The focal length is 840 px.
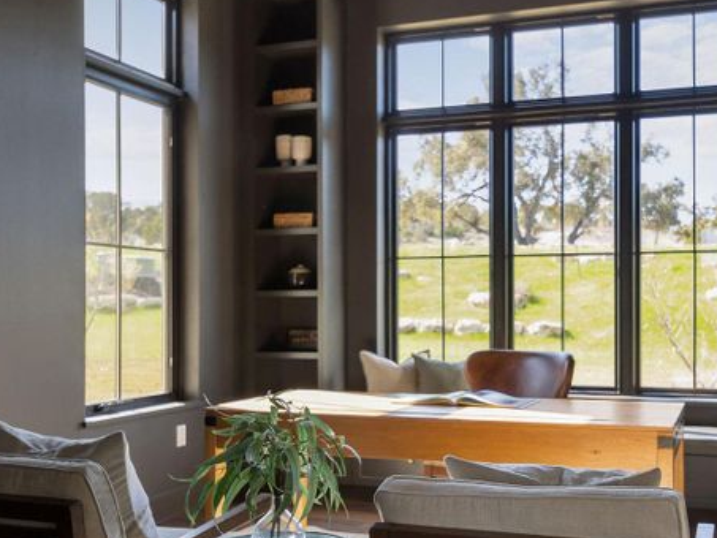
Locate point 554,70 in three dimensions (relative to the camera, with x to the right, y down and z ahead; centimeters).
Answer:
(115, -115, 486)

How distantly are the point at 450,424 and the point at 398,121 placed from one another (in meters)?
2.64

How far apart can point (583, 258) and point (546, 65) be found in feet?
3.78

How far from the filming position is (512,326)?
191 inches

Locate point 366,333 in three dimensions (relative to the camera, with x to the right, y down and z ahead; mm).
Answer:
(57, 395, 5146)

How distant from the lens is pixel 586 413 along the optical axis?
3102 millimetres

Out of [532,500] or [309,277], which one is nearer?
[532,500]

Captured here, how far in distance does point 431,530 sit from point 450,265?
359 cm

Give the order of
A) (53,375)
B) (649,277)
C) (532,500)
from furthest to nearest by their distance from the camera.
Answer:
(649,277) > (53,375) > (532,500)

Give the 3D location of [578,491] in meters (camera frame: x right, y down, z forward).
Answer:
(0.39, 0.40, 1.44)

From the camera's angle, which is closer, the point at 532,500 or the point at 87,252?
the point at 532,500

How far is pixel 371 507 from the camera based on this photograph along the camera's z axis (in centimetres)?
458

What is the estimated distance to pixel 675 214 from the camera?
4514 millimetres

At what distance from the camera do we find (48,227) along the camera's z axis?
12.6 feet

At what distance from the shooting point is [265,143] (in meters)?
5.35

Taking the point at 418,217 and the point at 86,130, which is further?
the point at 418,217

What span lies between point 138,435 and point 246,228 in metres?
1.49

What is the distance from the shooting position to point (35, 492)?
1909 millimetres

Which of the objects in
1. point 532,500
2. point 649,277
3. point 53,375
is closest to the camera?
point 532,500

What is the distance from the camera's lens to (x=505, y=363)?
4.05 metres

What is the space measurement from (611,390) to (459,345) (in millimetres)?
946

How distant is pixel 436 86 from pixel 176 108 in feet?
4.96

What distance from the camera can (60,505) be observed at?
1.85 m
